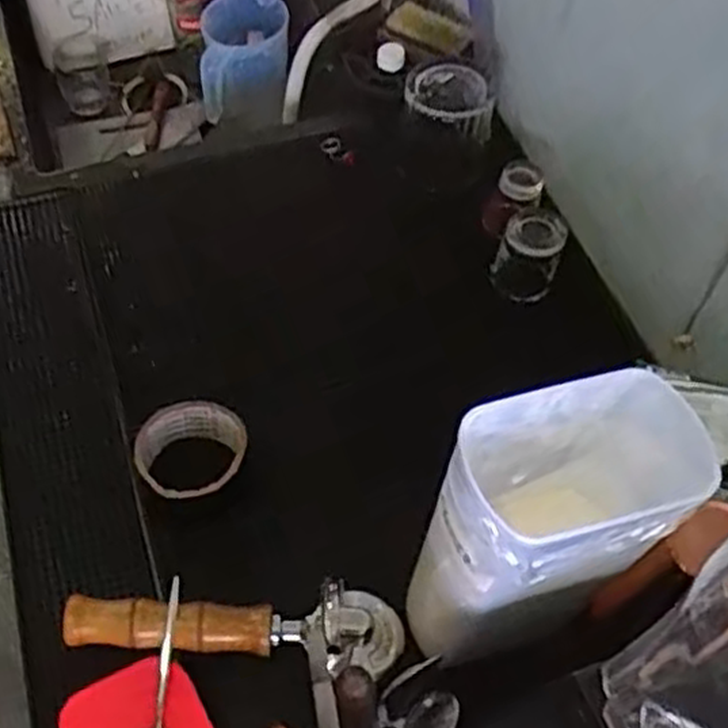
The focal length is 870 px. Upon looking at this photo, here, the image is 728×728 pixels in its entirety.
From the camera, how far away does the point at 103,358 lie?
881 mm

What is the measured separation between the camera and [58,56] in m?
1.231

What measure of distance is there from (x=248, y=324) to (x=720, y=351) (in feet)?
1.784

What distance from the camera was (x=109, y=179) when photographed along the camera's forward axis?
0.872 m

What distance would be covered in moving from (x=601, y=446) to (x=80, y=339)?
0.563 metres

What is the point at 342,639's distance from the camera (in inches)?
21.77

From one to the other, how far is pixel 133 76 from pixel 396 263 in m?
0.536

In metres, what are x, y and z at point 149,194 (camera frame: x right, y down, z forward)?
(-0.219, -0.172, 0.883)

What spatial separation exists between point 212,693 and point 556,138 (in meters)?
0.612

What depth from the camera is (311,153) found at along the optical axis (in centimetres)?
91.7

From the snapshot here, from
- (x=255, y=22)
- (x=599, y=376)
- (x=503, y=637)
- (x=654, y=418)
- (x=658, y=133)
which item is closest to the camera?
(x=599, y=376)

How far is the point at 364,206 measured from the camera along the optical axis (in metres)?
0.970

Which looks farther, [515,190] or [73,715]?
[515,190]

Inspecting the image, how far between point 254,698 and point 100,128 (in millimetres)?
859

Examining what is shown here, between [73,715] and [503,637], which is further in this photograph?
[503,637]

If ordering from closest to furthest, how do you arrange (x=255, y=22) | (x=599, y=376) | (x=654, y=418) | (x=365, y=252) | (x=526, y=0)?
1. (x=599, y=376)
2. (x=654, y=418)
3. (x=526, y=0)
4. (x=365, y=252)
5. (x=255, y=22)

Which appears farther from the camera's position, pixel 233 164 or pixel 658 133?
pixel 233 164

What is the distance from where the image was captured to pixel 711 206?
2.215ft

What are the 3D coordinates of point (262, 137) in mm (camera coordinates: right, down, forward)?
(-109, -237, 934)

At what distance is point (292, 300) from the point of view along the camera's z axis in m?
1.050

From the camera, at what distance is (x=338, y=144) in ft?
2.922

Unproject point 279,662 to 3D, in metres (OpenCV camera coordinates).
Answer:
(-0.062, 0.222, 0.627)

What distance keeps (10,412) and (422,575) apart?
530 millimetres
